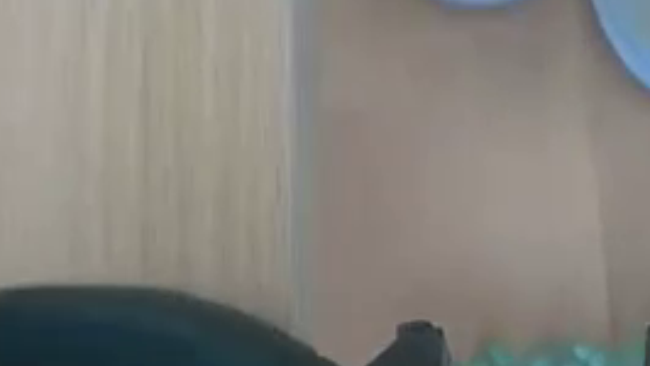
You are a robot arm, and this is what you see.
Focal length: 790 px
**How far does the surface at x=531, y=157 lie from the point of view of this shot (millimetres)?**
274 millimetres or so.

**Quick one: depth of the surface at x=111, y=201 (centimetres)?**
Roughly 14.5 centimetres.

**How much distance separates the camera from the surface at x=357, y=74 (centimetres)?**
It's 29.6 centimetres away.

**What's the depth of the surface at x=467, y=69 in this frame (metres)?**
It's roughly 0.285 metres from the lens.

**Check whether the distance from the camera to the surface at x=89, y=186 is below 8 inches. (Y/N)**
Y

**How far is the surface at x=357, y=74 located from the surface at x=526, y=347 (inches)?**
Looks like 4.5 inches.

